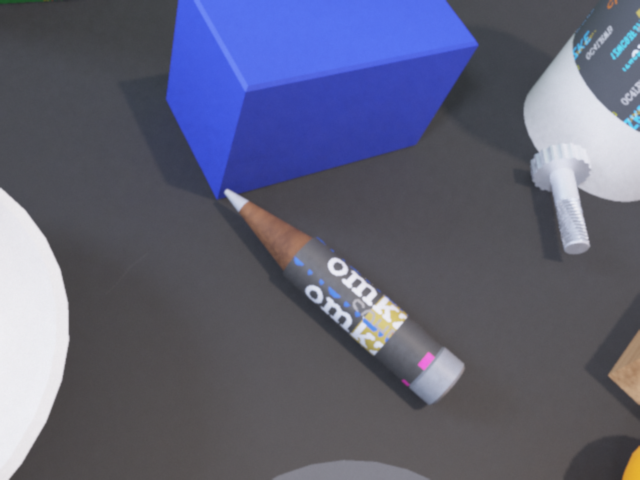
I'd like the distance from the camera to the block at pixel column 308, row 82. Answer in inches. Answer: 8.3 inches
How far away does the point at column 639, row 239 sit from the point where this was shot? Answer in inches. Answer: 11.7 inches
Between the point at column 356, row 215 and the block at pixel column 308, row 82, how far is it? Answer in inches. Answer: 2.6 inches
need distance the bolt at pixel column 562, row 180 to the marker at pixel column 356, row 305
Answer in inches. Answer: 4.6 inches
